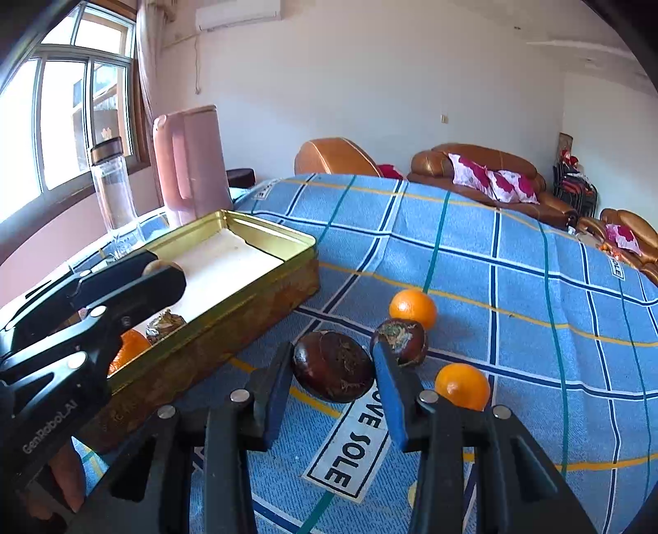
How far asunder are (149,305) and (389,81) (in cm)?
274.3

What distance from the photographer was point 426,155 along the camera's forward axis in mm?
2178

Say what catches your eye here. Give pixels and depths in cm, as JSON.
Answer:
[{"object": "tin", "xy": [230, 328], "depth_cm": 17.6}, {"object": "dark brown fruit", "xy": [332, 365], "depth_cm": 10.2}, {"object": "blue checked cloth", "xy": [513, 295], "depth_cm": 22.9}]

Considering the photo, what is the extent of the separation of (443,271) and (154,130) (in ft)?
1.434

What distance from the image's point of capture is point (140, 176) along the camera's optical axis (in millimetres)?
1452

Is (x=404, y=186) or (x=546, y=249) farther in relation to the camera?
(x=404, y=186)

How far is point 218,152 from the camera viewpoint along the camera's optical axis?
377mm

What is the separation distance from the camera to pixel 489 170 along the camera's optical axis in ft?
6.594

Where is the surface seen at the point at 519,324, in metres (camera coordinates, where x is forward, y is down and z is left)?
(0.198, 0.041, -0.186)

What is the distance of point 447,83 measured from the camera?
1.873m

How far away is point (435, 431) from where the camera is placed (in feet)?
0.193

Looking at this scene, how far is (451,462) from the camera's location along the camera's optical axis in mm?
46

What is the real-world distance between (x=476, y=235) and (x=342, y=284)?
0.608 feet

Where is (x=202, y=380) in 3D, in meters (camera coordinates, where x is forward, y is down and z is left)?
(0.166, 0.076, 0.100)

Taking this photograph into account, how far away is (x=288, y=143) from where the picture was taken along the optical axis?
2120mm

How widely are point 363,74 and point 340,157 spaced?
1.484 m

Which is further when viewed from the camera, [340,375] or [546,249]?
[546,249]

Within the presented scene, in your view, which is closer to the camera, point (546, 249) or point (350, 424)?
point (350, 424)
